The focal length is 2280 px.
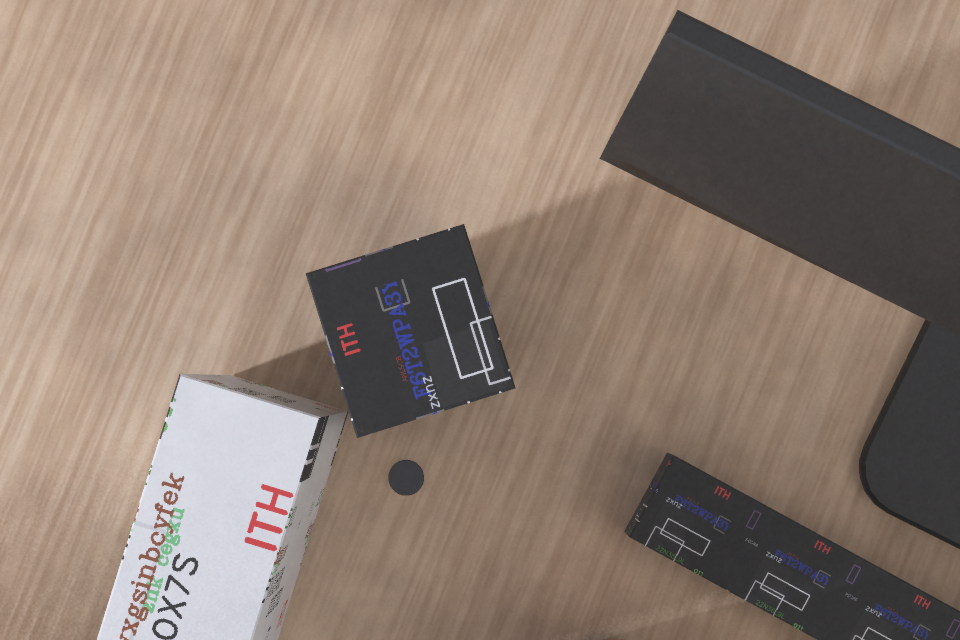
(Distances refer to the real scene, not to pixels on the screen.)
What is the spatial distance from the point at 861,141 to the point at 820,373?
0.493 m

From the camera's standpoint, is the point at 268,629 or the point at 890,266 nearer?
the point at 890,266

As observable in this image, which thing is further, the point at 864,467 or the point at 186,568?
the point at 864,467

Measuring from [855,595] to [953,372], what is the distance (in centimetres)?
12.5

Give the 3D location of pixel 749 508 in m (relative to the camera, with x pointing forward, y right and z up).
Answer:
(1.111, 0.131, -0.092)

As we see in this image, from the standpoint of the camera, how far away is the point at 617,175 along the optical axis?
115.6 centimetres

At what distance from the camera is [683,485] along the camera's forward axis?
1.111m

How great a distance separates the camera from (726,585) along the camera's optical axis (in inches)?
43.68

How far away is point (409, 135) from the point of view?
115.6 centimetres

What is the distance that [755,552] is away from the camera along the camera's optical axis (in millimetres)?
1110

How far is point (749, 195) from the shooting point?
898 millimetres

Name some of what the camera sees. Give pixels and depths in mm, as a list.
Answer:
- box [410,330]: 954 mm

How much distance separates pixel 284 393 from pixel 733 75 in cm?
49.9

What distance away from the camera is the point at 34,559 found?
115.0 cm

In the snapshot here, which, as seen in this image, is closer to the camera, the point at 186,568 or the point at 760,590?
the point at 186,568

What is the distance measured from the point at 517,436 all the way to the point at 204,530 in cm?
24.3

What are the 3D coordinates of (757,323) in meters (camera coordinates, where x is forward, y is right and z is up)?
(1.154, 0.140, -0.002)

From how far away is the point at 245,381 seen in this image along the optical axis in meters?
1.122
